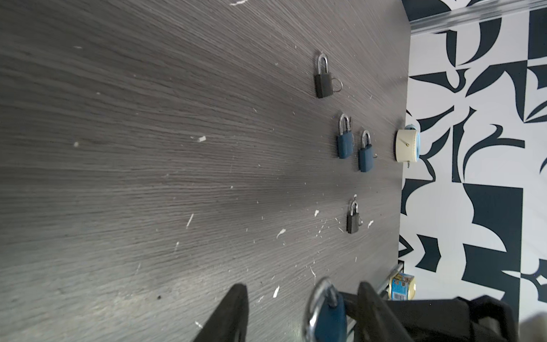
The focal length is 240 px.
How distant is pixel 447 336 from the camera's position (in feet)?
0.435

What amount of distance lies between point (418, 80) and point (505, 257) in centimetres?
54.6

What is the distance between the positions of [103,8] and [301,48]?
0.195 metres

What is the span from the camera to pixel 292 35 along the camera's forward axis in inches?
10.48

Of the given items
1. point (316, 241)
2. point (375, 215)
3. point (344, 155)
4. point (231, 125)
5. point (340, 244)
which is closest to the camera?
point (231, 125)

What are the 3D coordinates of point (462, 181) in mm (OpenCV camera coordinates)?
(566, 30, 666)

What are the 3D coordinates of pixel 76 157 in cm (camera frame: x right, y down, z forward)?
(-10.2, -0.7, 13.9)

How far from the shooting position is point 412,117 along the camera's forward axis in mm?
762

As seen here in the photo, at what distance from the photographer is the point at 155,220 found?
0.171m

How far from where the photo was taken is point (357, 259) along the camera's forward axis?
455mm

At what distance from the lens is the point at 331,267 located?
37.3 cm

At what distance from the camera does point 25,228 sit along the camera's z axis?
12.8 cm

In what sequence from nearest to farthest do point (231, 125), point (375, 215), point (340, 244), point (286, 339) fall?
point (231, 125) < point (286, 339) < point (340, 244) < point (375, 215)

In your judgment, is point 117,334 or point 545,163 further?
point 545,163

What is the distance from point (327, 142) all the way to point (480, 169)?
0.599 m

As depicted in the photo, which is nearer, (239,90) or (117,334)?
(117,334)

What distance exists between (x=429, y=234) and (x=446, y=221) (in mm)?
63

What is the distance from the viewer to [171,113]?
0.173 m

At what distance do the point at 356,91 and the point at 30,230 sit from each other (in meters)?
0.416

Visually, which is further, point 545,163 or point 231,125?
point 545,163

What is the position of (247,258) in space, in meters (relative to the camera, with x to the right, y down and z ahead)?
(-0.023, 0.077, 0.236)

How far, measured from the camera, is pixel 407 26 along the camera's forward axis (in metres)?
0.678
